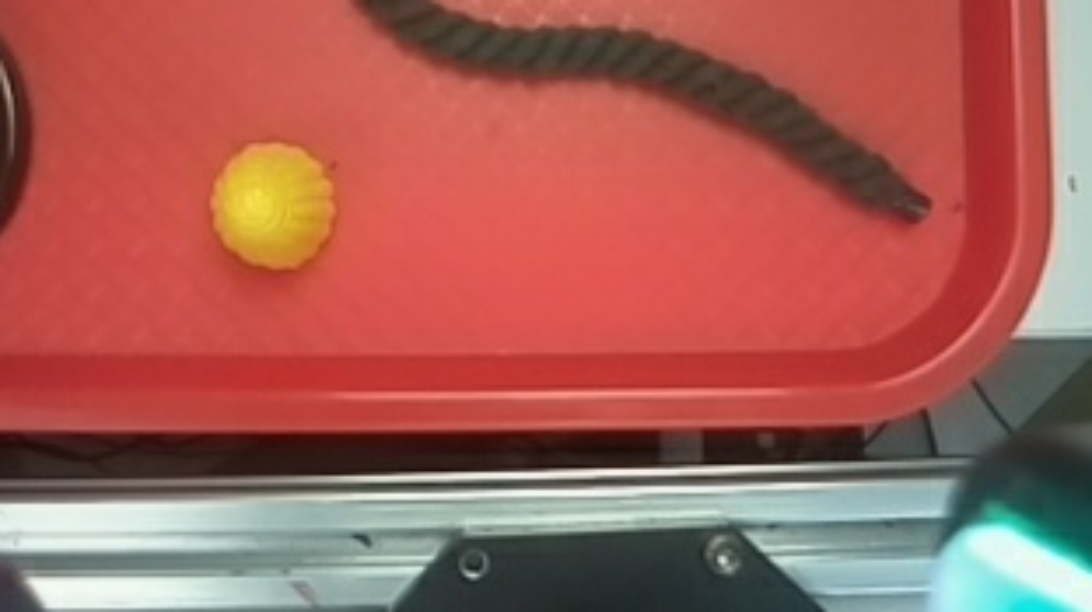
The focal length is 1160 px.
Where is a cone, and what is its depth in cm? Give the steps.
Pixel: (281, 208)
Edge pixels: (273, 141), (273, 271)
Span in the image = 271 - 141 = 130 px
True span ≈ 3.1 cm
Distance = focal length × true span / span in the image = 1160 × 3.1 / 130 = 27.7 cm
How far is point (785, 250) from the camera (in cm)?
29.6
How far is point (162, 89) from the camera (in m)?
0.293
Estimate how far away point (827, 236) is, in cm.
29.6
